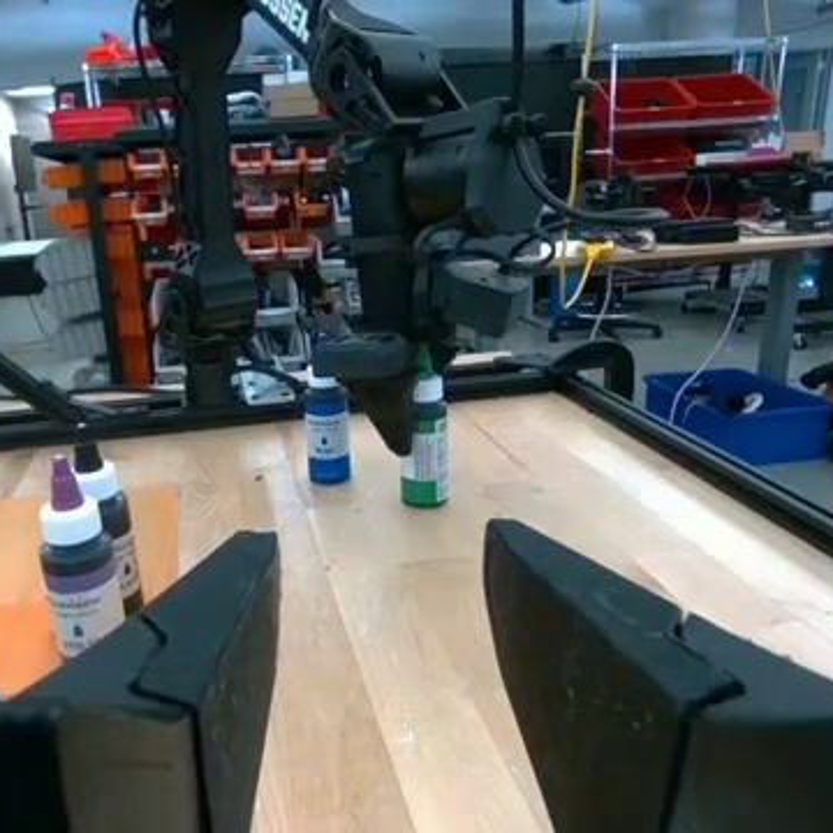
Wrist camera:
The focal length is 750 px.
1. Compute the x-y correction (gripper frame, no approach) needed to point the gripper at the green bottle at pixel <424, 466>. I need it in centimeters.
right by 6.9cm / down by 16.5cm
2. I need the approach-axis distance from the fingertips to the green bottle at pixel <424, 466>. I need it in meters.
0.399m
